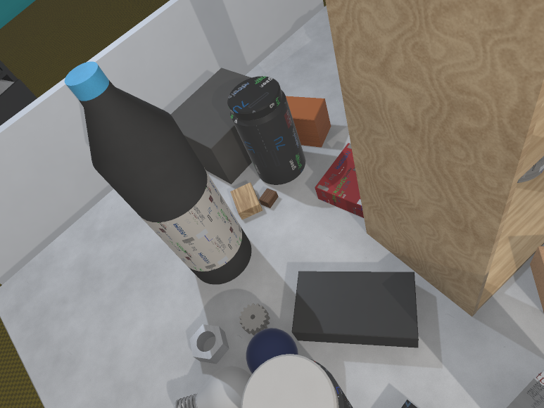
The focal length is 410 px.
Can you tell me which is farther away, the spot at column 520, row 404 or the bottle seen at column 160, row 176?
The bottle seen at column 160, row 176.
distance camera the block seen at column 246, row 201
I need it in cm.
59.1 cm.
Tell me whether the spot at column 2, row 201 is closer to the camera than the bulb seen at column 216, row 394. Write 1 for yes and 0 for no.
0
Which is the more faraway one, the spot at column 391, row 234 or the spot at column 226, row 404?
The spot at column 391, row 234.
I'm checking: the nut seen at column 201, row 340 further than 30 cm from the camera? Write 1 for yes and 0 for no.
1
